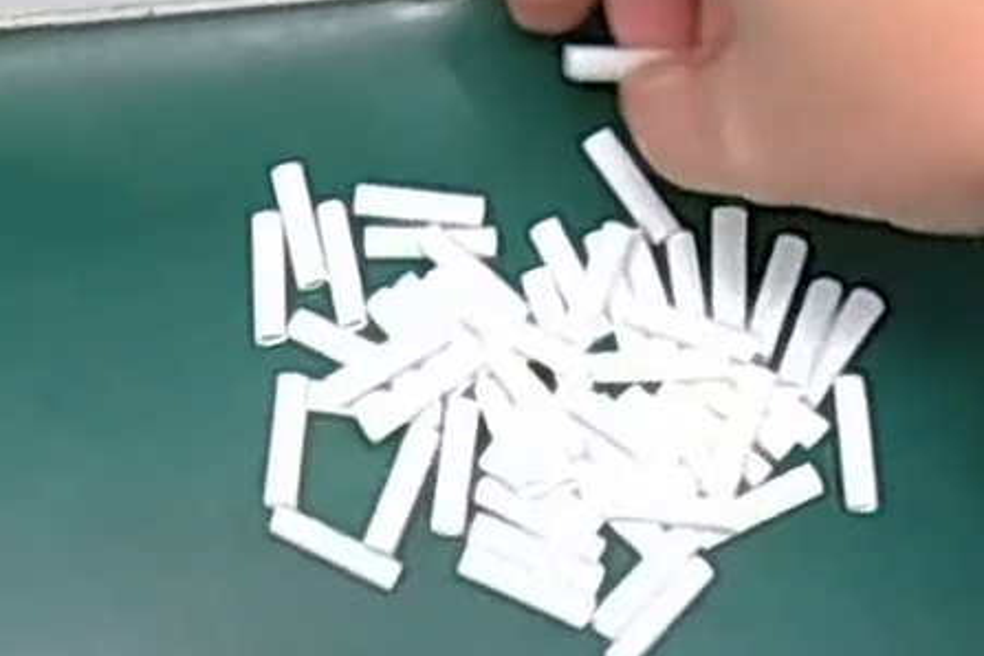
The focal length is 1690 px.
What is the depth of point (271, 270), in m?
0.287
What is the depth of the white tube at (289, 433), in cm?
28.1
